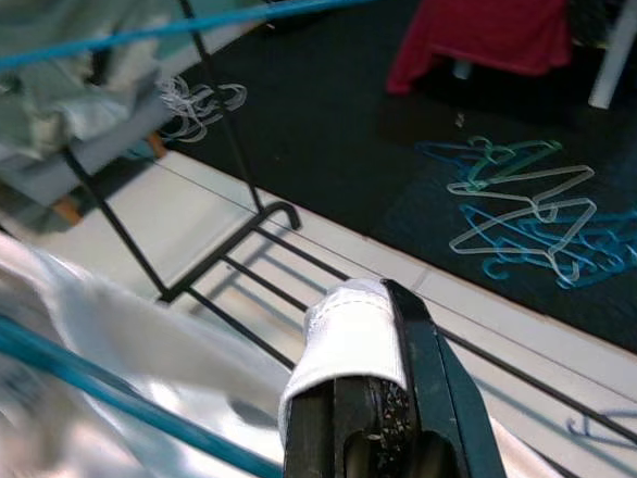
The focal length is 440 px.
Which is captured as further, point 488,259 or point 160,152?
point 160,152

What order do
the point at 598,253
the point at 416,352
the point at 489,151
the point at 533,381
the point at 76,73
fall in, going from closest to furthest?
1. the point at 416,352
2. the point at 76,73
3. the point at 533,381
4. the point at 598,253
5. the point at 489,151

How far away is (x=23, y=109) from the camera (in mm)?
476

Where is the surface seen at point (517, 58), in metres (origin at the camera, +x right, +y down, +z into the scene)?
(0.502, -0.455, 1.092)

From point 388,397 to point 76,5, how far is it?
477 mm

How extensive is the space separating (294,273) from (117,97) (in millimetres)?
613

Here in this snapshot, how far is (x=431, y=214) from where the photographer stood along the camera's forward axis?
1078 mm

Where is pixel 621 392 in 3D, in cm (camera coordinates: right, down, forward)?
(52.9, 26.9, 75.5)

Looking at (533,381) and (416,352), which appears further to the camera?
(533,381)

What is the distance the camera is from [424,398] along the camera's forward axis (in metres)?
0.067

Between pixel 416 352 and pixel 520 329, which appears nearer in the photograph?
pixel 416 352

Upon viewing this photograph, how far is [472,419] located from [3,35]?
1.642 feet

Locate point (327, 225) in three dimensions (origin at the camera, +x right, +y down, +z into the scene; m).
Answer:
(0.024, -0.034, 1.121)

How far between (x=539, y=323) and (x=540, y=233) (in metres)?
0.230

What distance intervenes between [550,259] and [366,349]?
1.001 metres

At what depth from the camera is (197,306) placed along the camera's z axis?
102.3 centimetres

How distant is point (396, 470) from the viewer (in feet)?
0.207

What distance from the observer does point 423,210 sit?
109.0cm

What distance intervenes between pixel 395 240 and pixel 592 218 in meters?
0.451

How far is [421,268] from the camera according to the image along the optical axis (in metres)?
0.991

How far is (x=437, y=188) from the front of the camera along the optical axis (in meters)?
1.130

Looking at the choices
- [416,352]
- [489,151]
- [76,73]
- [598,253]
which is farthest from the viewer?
[489,151]

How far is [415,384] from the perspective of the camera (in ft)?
0.225
